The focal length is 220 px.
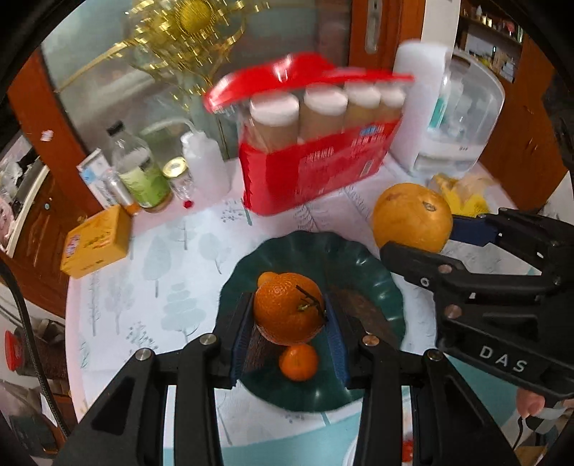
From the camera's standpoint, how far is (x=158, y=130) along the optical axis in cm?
29.3

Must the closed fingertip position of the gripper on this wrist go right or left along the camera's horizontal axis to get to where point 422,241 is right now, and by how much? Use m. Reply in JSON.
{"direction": "right", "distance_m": 0.074}

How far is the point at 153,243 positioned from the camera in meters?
0.350

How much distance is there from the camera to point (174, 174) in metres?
0.350

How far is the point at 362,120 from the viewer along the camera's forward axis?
0.260 meters

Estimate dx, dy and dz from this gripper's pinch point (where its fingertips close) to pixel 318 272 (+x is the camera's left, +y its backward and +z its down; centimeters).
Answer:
(-4.6, -17.4, 0.7)

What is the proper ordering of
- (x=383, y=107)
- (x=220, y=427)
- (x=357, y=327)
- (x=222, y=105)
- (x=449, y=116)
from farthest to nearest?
(x=449, y=116)
(x=383, y=107)
(x=220, y=427)
(x=222, y=105)
(x=357, y=327)

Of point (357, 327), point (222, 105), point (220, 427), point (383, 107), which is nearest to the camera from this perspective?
point (357, 327)

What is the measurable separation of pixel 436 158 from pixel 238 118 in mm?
388

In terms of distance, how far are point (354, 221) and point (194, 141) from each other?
0.293m

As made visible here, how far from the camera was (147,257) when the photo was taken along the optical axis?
335 millimetres

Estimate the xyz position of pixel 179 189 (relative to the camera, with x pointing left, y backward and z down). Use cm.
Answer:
(20.3, -38.0, -10.4)

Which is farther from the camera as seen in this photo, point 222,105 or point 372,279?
point 372,279

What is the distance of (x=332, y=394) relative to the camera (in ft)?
0.701

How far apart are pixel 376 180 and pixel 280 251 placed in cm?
25.5

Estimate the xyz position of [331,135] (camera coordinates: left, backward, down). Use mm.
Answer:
(-58, -253, -137)

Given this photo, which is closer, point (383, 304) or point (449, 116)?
point (383, 304)

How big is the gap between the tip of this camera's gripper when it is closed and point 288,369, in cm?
13.4

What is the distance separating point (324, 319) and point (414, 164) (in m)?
0.419

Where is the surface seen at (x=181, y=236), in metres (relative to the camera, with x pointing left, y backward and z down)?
(0.182, -0.356, -0.012)

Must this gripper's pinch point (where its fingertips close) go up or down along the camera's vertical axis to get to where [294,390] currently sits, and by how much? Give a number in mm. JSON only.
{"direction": "down", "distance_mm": 140}

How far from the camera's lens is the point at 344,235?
1.128 ft

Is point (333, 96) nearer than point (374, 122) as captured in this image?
Yes

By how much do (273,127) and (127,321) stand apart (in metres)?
0.355

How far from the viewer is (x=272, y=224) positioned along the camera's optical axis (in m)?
0.359

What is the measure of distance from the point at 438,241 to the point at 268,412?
0.263 meters

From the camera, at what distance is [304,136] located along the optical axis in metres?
0.243
